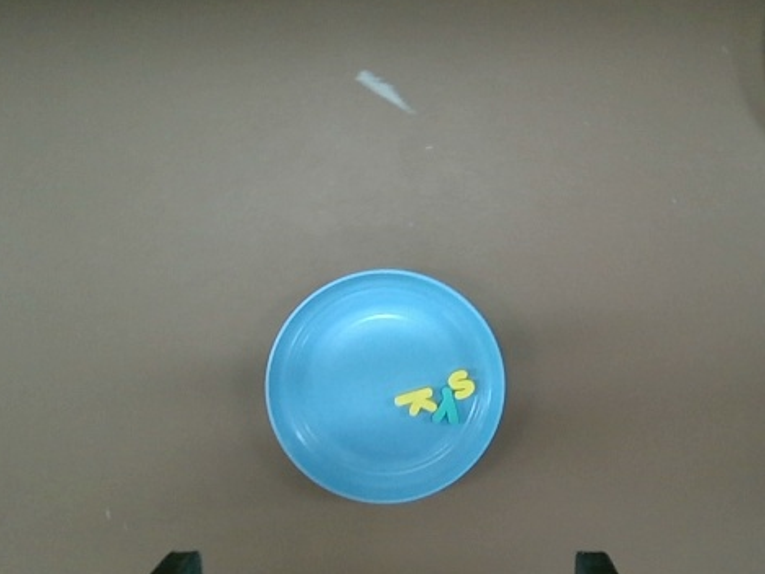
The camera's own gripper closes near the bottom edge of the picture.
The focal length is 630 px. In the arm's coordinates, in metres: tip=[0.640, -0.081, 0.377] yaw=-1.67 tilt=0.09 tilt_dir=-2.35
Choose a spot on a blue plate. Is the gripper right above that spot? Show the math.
Blue plate: at (384, 369)
Spot straight below the gripper: (387, 336)
Error right in the picture ≈ -0.003 m
Error up in the picture ≈ -0.027 m
Picture right, in the arm's axes = (cos(yaw), sin(yaw)) = (cos(-1.67), sin(-1.67)) = (-0.099, -0.995)
Picture up, in the arm's axes = (-sin(yaw), cos(yaw)) = (0.995, -0.099)
Move = error right * picture right + error up * picture up = -0.003 * (-0.099, -0.995) + (-0.027) * (0.995, -0.099) = (-0.027, 0.006) m
Target = tip + move = (0.640, -0.081) + (-0.027, 0.006) = (0.613, -0.075) m
Length of the move = sqrt((-0.027)^2 + 0.006^2) = 0.028 m
Lined up (within 0.02 m)? 0.028 >= 0.02, so no
